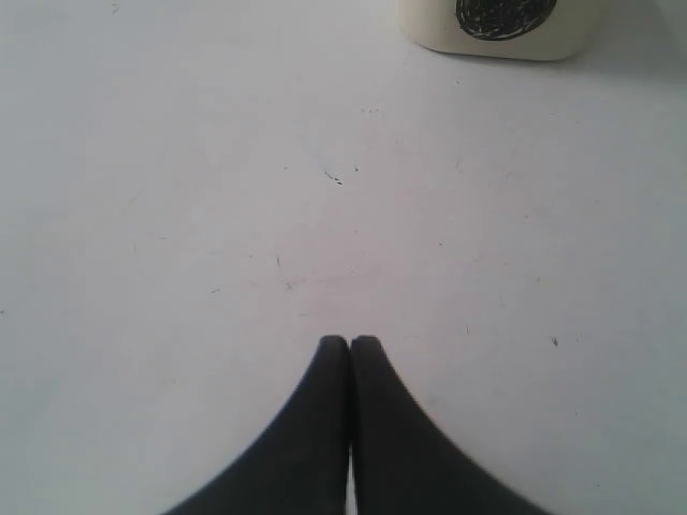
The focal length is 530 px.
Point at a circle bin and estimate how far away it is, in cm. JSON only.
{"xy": [500, 21], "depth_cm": 37.5}
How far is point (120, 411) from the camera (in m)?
0.22
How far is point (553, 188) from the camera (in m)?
0.32
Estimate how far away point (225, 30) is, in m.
0.42
